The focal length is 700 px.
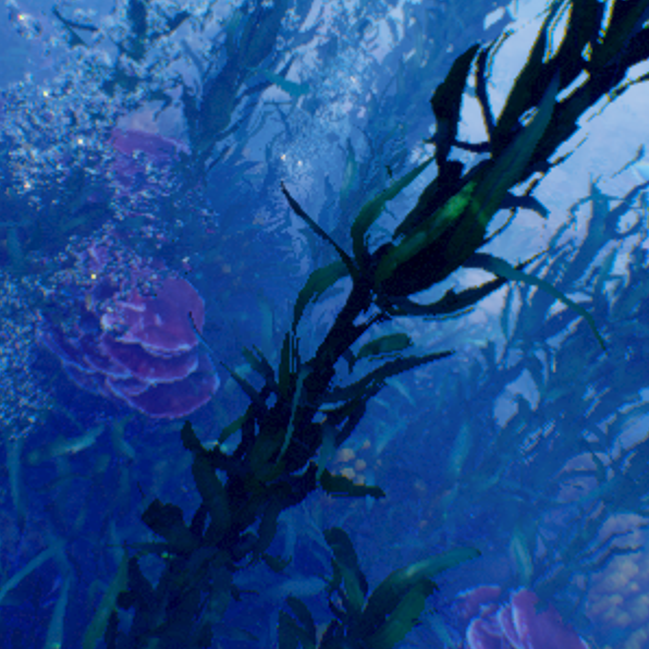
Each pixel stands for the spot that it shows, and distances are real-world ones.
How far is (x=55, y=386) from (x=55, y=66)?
8.30 metres

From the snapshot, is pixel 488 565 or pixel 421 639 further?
pixel 488 565

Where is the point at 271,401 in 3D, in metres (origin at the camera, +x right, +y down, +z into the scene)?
(-0.60, 0.76, 7.88)

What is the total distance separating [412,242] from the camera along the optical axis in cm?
233

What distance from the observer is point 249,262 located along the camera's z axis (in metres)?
8.48

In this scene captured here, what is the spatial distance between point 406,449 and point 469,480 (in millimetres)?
999

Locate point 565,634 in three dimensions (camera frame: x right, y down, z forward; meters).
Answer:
(2.11, 2.63, 6.92)

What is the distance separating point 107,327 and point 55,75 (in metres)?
8.18

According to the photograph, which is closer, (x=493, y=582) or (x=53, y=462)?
(x=53, y=462)

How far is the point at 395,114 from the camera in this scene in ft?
29.1

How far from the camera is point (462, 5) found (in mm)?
7728

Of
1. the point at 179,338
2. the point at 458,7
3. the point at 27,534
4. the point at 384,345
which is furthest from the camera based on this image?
the point at 458,7

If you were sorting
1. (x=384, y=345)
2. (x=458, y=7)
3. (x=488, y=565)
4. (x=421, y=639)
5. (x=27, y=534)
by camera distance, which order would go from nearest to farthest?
(x=384, y=345), (x=27, y=534), (x=421, y=639), (x=458, y=7), (x=488, y=565)

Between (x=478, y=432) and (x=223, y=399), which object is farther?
(x=478, y=432)

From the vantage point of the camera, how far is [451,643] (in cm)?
678

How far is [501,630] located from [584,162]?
18.6 meters

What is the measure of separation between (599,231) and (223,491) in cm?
495

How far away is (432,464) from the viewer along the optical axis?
8589 mm

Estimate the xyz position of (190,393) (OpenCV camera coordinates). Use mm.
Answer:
(-1303, 591, 6913)

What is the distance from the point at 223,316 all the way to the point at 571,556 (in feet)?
13.0

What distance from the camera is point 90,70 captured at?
5.75m

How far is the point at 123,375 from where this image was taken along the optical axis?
21.2 ft

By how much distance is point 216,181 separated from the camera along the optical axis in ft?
30.3
